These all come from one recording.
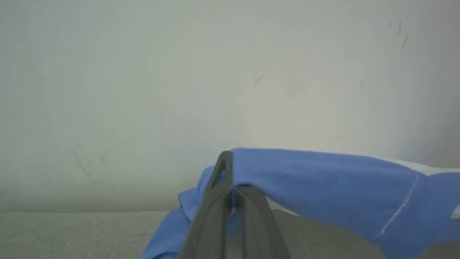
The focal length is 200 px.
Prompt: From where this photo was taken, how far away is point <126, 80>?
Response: around 247 millimetres

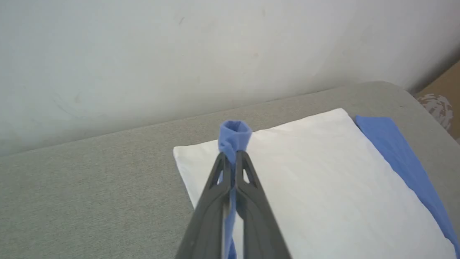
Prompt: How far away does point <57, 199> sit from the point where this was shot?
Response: around 271 millimetres

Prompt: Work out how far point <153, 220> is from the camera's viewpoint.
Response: around 269 millimetres

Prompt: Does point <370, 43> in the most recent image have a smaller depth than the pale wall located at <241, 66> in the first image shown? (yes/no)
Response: no

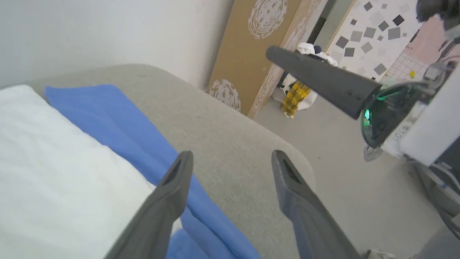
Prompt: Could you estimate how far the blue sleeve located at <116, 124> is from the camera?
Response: around 287 millimetres

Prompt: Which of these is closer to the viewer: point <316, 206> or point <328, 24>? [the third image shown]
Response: point <316, 206>

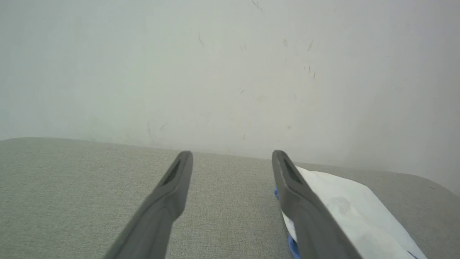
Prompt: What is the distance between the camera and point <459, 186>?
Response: around 720 millimetres

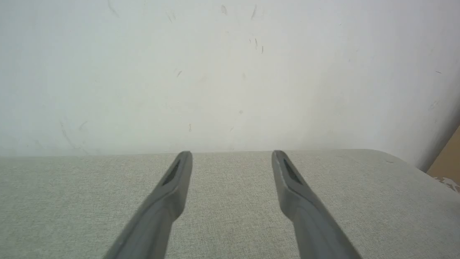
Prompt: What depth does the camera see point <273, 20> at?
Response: around 425 millimetres

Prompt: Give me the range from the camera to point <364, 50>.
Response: around 512 millimetres

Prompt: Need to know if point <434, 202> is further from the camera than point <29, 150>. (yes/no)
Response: no

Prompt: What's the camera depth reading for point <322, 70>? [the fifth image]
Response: around 513 millimetres

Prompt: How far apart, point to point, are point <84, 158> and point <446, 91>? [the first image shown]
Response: around 548 millimetres

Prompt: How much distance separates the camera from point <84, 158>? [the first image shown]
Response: around 318 millimetres

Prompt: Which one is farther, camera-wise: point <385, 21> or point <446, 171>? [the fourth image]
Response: point <446, 171>

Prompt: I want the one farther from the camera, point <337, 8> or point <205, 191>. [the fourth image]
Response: point <337, 8>

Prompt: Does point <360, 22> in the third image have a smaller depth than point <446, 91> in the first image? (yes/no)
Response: no

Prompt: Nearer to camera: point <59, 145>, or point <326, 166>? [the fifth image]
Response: point <326, 166>

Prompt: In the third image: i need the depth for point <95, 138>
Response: around 252 millimetres

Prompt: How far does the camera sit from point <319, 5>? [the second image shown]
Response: around 372 millimetres

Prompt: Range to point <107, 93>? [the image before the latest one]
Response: around 529 millimetres

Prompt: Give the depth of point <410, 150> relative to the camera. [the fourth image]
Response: around 639 millimetres

